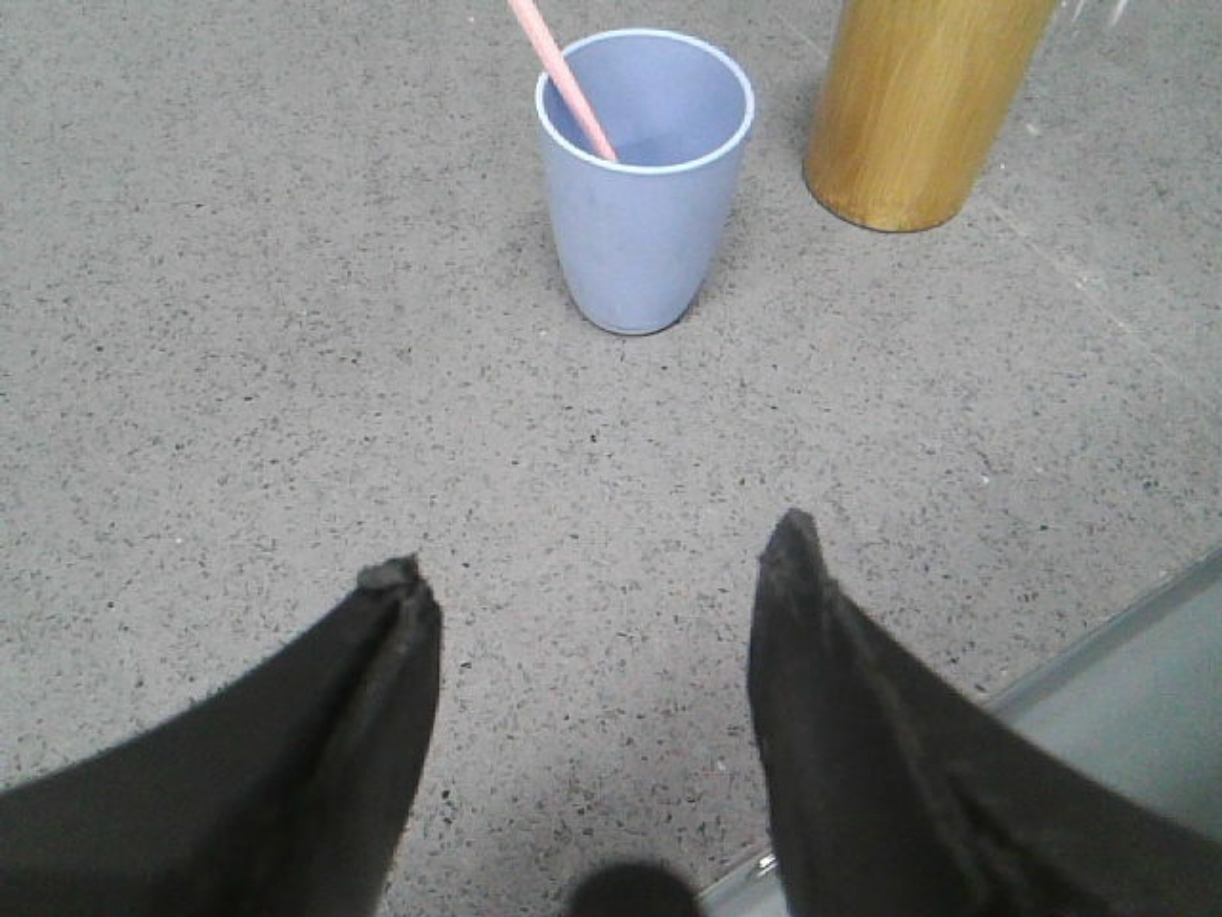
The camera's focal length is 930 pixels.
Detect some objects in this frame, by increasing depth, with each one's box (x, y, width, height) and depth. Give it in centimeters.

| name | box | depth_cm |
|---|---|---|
| pink straw | [508, 0, 111, 162] | 33.4 |
| light blue cup | [537, 29, 217, 305] | 34.3 |
| gold cylinder | [804, 0, 250, 231] | 38.9 |

